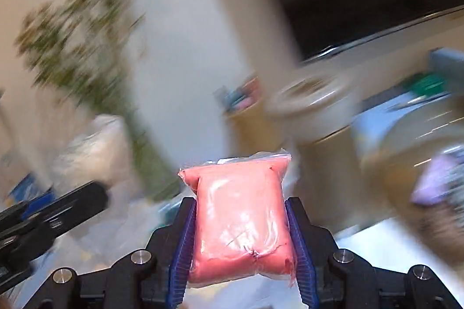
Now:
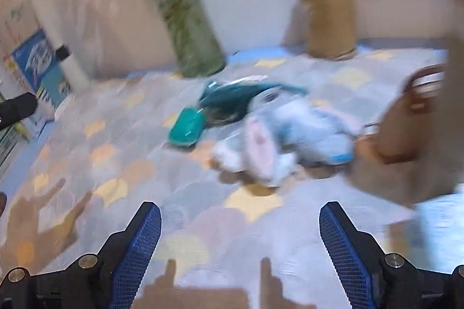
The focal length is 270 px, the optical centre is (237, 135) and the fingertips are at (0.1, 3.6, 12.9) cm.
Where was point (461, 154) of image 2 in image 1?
[328, 213]
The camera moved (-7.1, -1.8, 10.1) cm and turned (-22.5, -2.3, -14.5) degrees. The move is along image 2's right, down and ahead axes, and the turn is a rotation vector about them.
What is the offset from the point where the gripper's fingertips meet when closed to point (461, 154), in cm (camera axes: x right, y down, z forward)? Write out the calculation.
Match in image 1: (328, 213)
Lens distortion: too large to triangulate
Depth by eye ~ 14.7 cm
Right of the camera ~ 16.4 cm
Down from the camera ~ 1.4 cm
From the fingertips = (right, down, depth) - fingertips = (16.4, 1.4, 14.7) - (0.1, 3.6, 12.9) = (16.3, -2.2, 1.8) cm
If I closed now, would that point be between the fingertips? no
